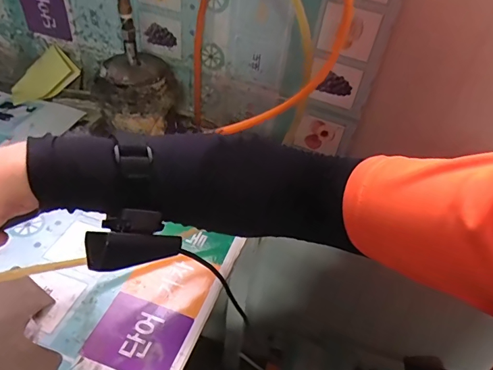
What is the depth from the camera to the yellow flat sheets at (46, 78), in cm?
64.7
